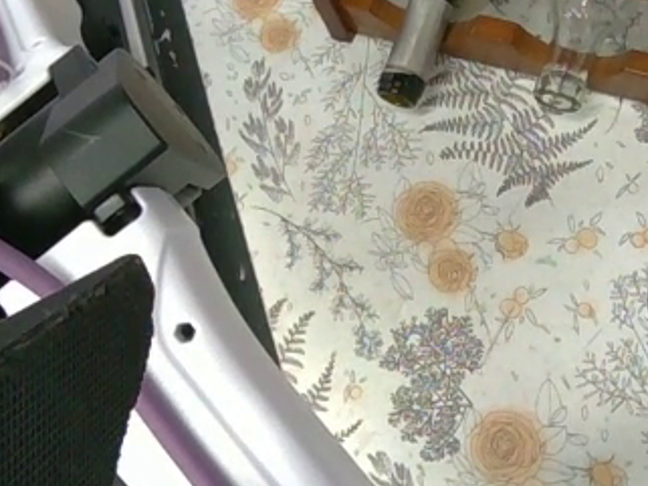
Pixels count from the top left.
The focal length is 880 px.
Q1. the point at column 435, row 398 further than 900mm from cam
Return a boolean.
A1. False

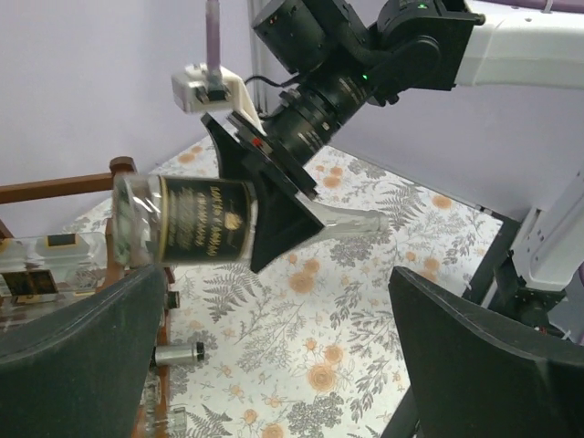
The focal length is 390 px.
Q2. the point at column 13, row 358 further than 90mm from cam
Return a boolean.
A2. False

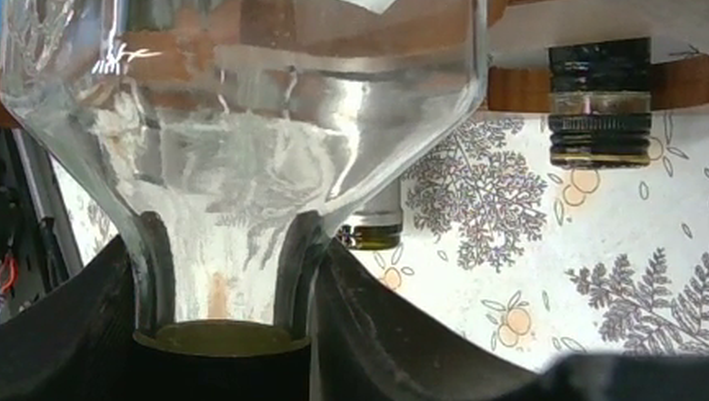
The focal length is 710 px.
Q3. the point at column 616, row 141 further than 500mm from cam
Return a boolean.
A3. False

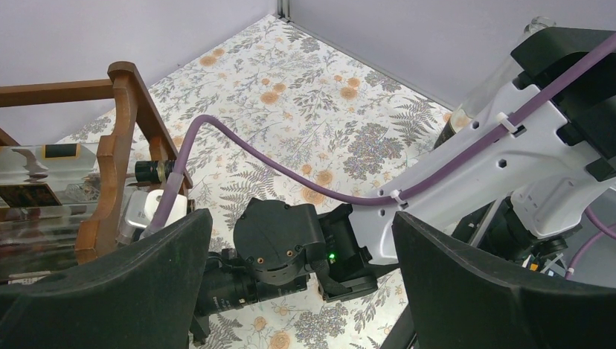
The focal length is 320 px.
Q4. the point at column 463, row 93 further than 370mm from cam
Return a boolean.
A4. True

